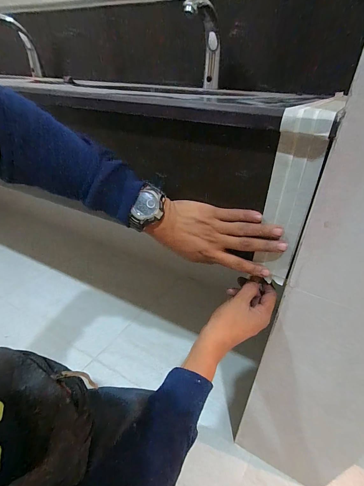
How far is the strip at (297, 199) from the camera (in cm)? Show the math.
Edge pixels: (340, 93), (275, 282)
Actual size ≈ 24.5 cm
Size in pixels = √((340 − 275)² + (282 − 93)²) = 200 px
Focal length ≈ 250 px
Depth = focal length × actual size / size in pixels = 250 × 24.5 / 200 = 30.6 cm
